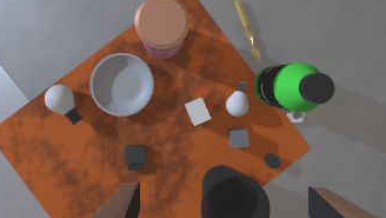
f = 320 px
Is the bulb near [238, 100] left or right of the gripper, and by how much?
Answer: 0.05 m to the right
If the end effector travels 0.64 m straight along where it's pointed, does it stop short of the block near [198, 111]?
Answer: nope
whats the distance gripper tips -> the plug
Answer: 0.30 m
Self-check: in my camera frame, up or down to aim at the bottle?
Answer: up
For a straight-on approach to the bowl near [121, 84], what lateral and vertical repositioning does the gripper need first?
Answer: 0.10 m to the left, then 0.03 m up
What's the left-right and up-down distance between where the gripper is pointing and the can?
Answer: 0.04 m to the left, then 0.10 m up
